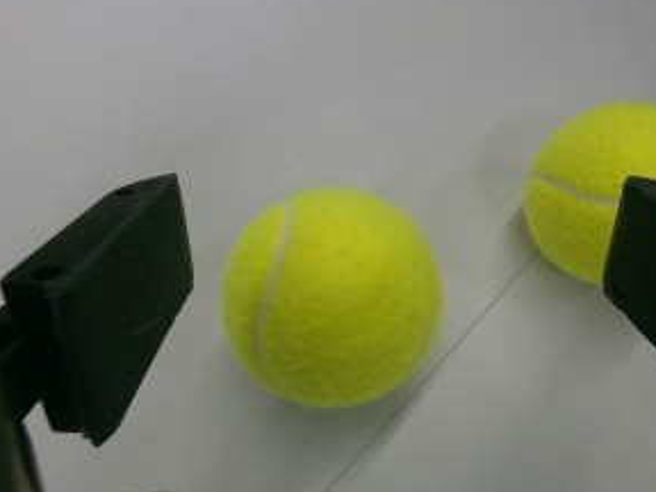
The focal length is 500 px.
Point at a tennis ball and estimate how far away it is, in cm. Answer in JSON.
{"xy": [331, 283], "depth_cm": 12.3}
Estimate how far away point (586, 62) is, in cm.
26.0
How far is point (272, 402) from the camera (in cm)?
16.7
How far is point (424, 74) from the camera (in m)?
0.24
